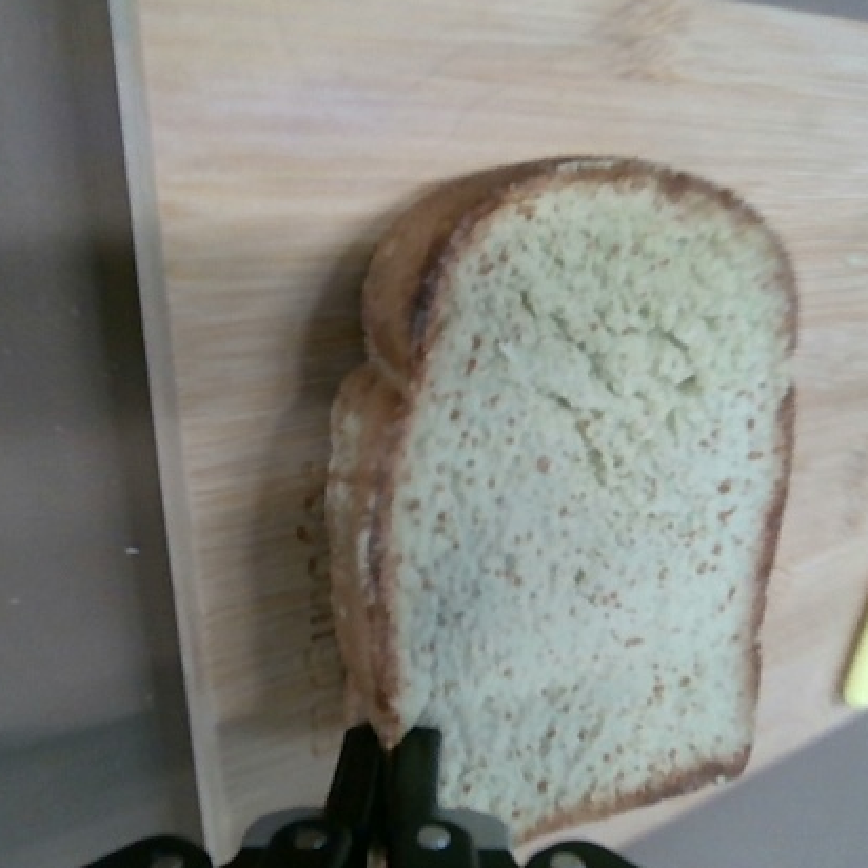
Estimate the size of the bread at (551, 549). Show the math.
Physical size ≈ 12.8 cm
Endpoints: (530, 836), (582, 159)
Size in the image = √((582 - 530)² + (836 - 159)²) = 679 px
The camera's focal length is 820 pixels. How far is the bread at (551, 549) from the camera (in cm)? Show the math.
Distance = focal length × physical size / size in the image = 820 × 12.8 / 679 = 15.5 cm
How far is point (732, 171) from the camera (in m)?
0.185
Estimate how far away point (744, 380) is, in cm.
16.2
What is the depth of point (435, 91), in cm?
14.1
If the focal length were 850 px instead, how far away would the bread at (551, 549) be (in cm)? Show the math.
Distance = focal length × physical size / size in the image = 850 × 12.8 / 679 = 16.0 cm
